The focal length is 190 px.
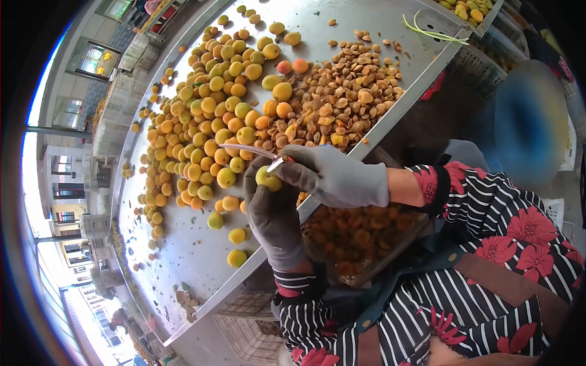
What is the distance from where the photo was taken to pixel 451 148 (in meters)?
0.29

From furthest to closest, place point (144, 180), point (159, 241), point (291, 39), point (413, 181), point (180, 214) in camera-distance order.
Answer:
point (144, 180), point (159, 241), point (180, 214), point (291, 39), point (413, 181)

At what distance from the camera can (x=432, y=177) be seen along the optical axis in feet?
0.67

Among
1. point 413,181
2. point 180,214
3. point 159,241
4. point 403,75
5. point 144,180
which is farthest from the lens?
point 144,180

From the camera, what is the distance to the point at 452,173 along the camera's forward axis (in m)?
0.20

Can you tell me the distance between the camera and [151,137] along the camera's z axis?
0.48 m

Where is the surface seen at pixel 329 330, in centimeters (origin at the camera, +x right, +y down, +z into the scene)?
(3.6, 25.9, 26.6)

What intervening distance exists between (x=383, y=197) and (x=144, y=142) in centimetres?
109.7

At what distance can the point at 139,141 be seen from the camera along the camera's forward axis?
72.1 cm

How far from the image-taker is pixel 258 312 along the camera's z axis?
0.65 m

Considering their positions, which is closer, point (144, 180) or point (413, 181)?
point (413, 181)

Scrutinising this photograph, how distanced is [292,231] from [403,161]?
25.58 inches

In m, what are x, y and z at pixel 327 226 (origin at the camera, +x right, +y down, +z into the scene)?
(0.054, 0.120, 0.565)

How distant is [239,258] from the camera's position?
40.2 centimetres

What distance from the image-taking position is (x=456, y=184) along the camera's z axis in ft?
0.63

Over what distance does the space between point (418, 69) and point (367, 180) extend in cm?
34.0

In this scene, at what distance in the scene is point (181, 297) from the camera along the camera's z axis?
0.53 meters

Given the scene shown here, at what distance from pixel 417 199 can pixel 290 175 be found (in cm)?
16.2

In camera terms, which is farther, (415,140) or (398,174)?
(415,140)

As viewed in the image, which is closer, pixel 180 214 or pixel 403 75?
pixel 403 75

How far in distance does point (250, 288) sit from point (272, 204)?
36.91 inches

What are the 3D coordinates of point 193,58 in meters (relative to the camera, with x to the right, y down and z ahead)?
(-0.480, -0.530, 0.525)

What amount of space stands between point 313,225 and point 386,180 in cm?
40.8
